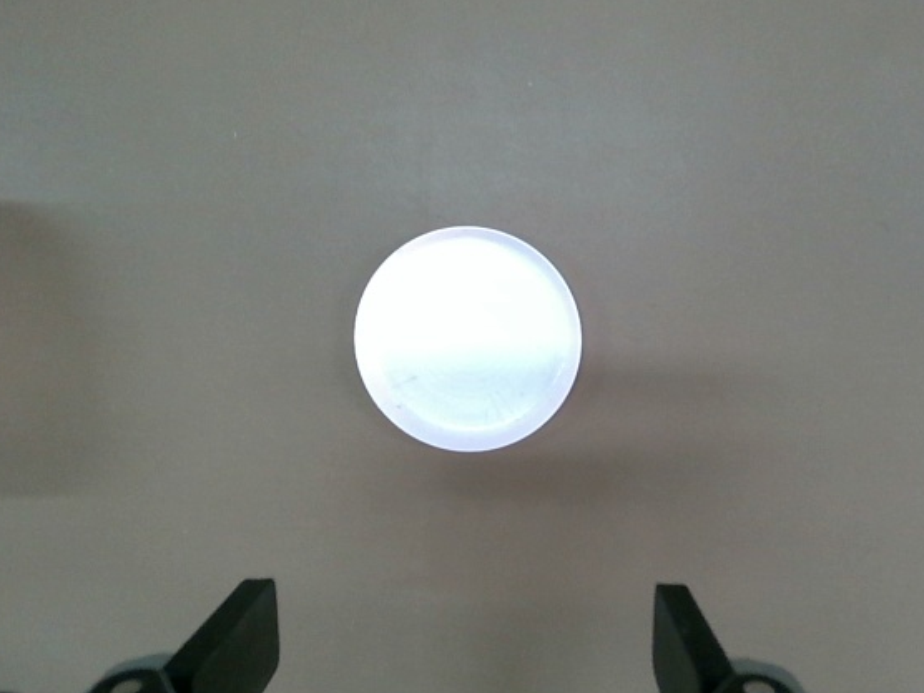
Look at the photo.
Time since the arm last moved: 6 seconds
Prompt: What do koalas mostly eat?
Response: Koalas mostly eat eucalyptus leaves.

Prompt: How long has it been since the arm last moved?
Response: 6 seconds

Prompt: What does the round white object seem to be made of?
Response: It seems to be made of smooth plastic, though the glare makes it hard to be certain.

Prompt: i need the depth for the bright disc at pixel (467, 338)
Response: 53.3 centimeters

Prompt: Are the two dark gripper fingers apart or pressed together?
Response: Spread apart

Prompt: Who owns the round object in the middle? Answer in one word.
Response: Unknown

